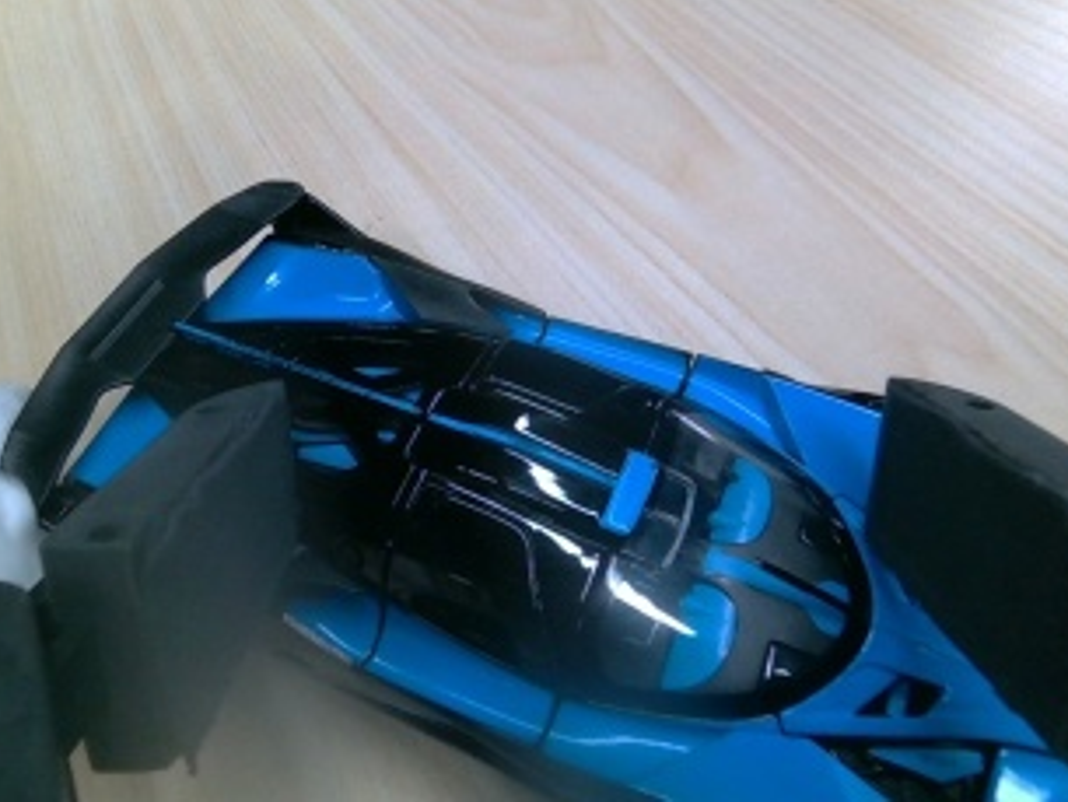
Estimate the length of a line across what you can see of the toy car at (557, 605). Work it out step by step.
True size ≈ 6.2 cm
Edges: (504, 753), (651, 345)
Size in the image = √((651 − 504)² + (753 − 345)²) = 434 px
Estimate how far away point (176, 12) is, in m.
0.243
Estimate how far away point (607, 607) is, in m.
0.092
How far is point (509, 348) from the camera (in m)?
0.112
